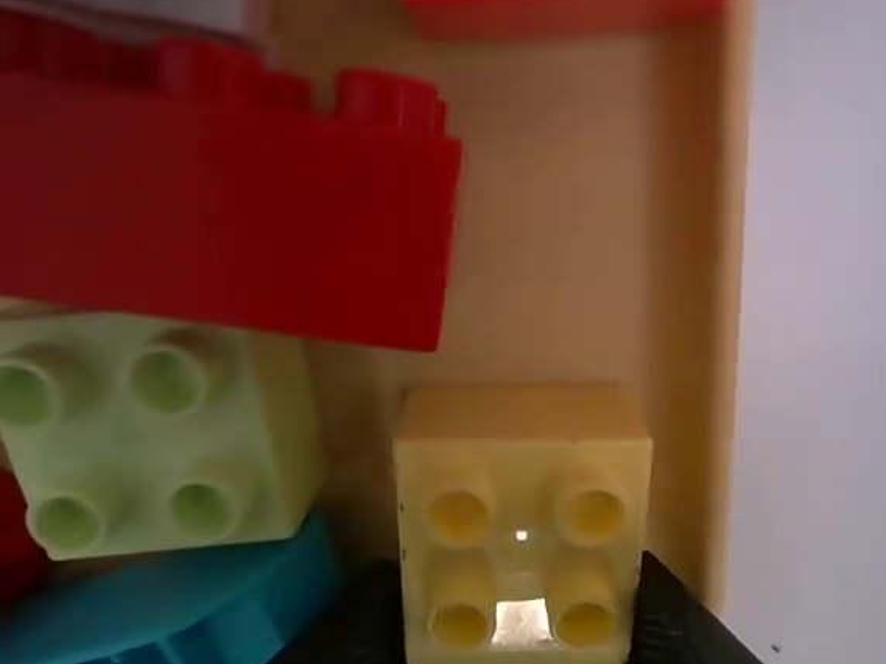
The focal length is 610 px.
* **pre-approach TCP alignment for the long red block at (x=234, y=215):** 2 centimeters left / 6 centimeters up
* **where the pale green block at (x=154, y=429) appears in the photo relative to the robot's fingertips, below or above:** above
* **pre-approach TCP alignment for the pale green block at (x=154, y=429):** 4 centimeters left / 3 centimeters up
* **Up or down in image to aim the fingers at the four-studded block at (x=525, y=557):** up
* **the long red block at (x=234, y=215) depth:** 5 centimeters
